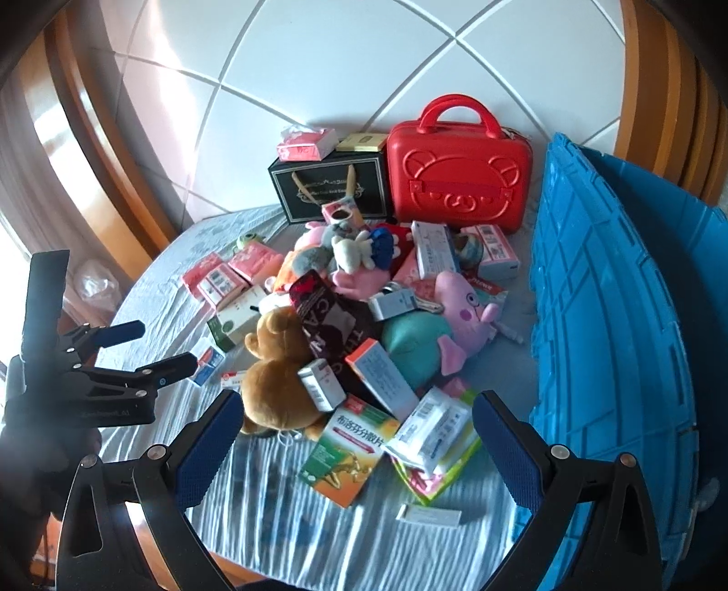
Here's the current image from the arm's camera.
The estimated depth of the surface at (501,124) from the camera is 20.2 inches.
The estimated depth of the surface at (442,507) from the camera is 11.6 inches.
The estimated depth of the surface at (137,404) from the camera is 4.7 inches.
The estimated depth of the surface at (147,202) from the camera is 29.2 inches.
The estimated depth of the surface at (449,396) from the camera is 13.7 inches.
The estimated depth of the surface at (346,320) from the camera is 14.9 inches.
